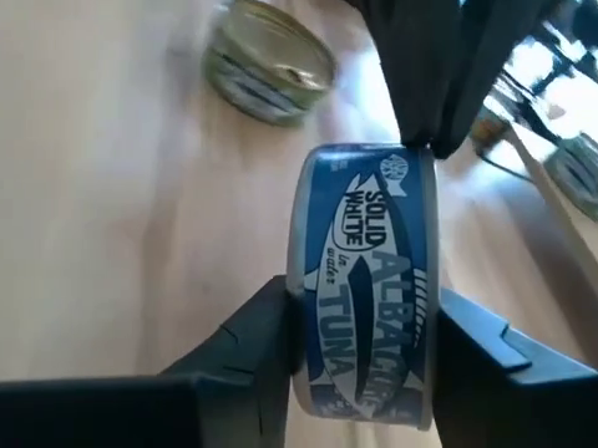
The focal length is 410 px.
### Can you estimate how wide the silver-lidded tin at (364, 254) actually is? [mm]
The silver-lidded tin at (364, 254): about 32 millimetres.

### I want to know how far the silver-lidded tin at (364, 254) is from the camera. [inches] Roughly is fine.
Maybe 3 inches.

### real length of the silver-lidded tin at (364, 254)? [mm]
around 66 millimetres

